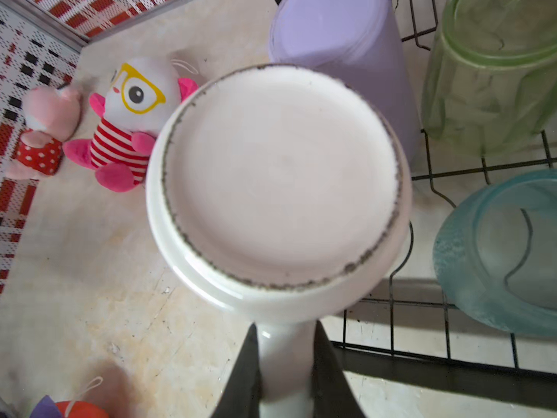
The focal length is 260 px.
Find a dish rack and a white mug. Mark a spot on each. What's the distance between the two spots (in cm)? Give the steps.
Dish rack: at (397, 361), depth ≈ 19.2 cm
White mug: at (279, 182), depth ≈ 7.4 cm
Difference across the image ≈ 14.6 cm
Depth difference = 19.2 − 7.4 = 11.8 cm
Total distance = √(difference across the image² + depth difference²) = √(14.6² + 11.8²) = 18.8 cm
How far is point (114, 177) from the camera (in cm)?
37.0
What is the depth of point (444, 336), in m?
0.20
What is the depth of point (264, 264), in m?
0.07
